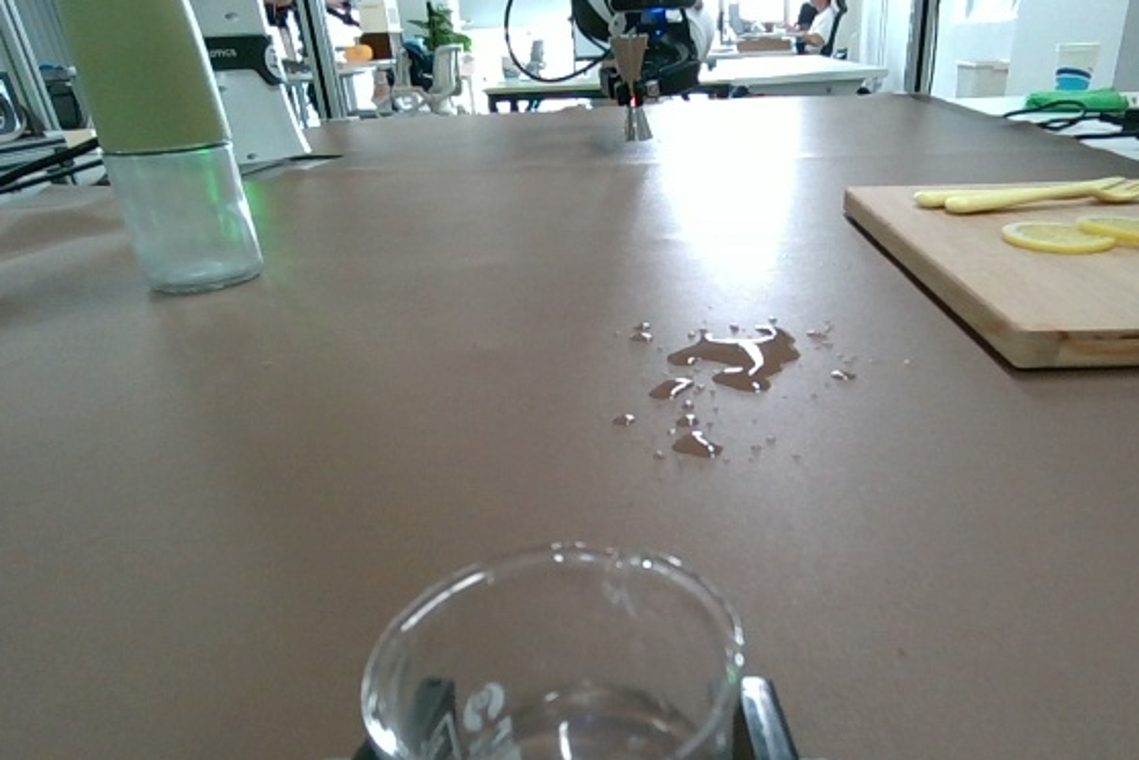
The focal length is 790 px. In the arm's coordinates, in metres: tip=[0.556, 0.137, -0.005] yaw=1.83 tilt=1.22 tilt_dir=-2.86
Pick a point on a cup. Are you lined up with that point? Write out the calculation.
Cup: at (550, 699)
Where the gripper would land, going straight down: (596, 720)
Gap right in the image ≈ -0.008 m
Gap up in the image ≈ -0.005 m (measured in the arm's xy plane; from this camera angle, the point appears above the landing spot)
Image right, in the arm's axes = (cos(yaw), sin(yaw)) = (cos(1.83), sin(1.83)) = (-0.256, 0.967)
Image up, in the arm's axes = (-sin(yaw), cos(yaw)) = (-0.967, -0.256)
Move = gap right * image right + gap up * image up = -0.008 * (-0.256, 0.967) + (-0.005) * (-0.967, -0.256) = (0.007, -0.006) m
Target = tip + move = (0.556, 0.137) + (0.007, -0.006) = (0.563, 0.131) m
Distance to move = sqrt(0.007^2 + (-0.006)^2) = 0.009 m
Lined up (within 0.02 m)? 0.009 < 0.02, so yes
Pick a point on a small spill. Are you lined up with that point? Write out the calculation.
Small spill: at (690, 444)
Where the gripper would land, going straight down: (596, 720)
Gap right in the image ≈ 0.027 m
Gap up in the image ≈ 0.129 m
Image right, in the arm's axes = (cos(yaw), sin(yaw)) = (cos(1.83), sin(1.83)) = (-0.256, 0.967)
Image up, in the arm's axes = (-sin(yaw), cos(yaw)) = (-0.967, -0.256)
Move = gap right * image right + gap up * image up = 0.027 * (-0.256, 0.967) + 0.129 * (-0.967, -0.256) = (-0.132, -0.007) m
Target = tip + move = (0.556, 0.137) + (-0.132, -0.007) = (0.424, 0.130) m
Distance to move = sqrt((-0.132)^2 + (-0.007)^2) = 0.132 m
Lined up (within 0.02 m)? 0.132 >= 0.02, so no
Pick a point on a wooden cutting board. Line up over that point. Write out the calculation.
Wooden cutting board: at (1107, 307)
Where the gripper would land, going straight down: (596, 720)
Gap right in the image ≈ 0.211 m
Gap up in the image ≈ 0.204 m
Image right, in the arm's axes = (cos(yaw), sin(yaw)) = (cos(1.83), sin(1.83)) = (-0.256, 0.967)
Image up, in the arm's axes = (-sin(yaw), cos(yaw)) = (-0.967, -0.256)
Move = gap right * image right + gap up * image up = 0.211 * (-0.256, 0.967) + 0.204 * (-0.967, -0.256) = (-0.251, 0.152) m
Target = tip + move = (0.556, 0.137) + (-0.251, 0.152) = (0.305, 0.289) m
Distance to move = sqrt((-0.251)^2 + 0.152^2) = 0.293 m
Lined up already (within 0.02 m)? 0.293 >= 0.02, so no
